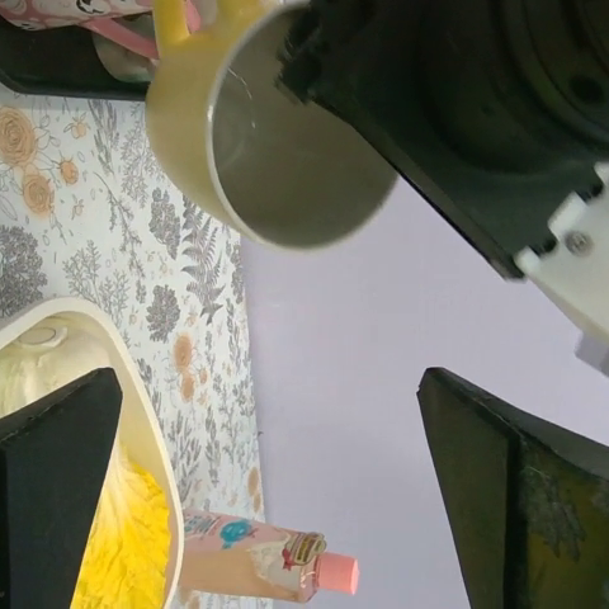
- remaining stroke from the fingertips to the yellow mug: 10.0 centimetres
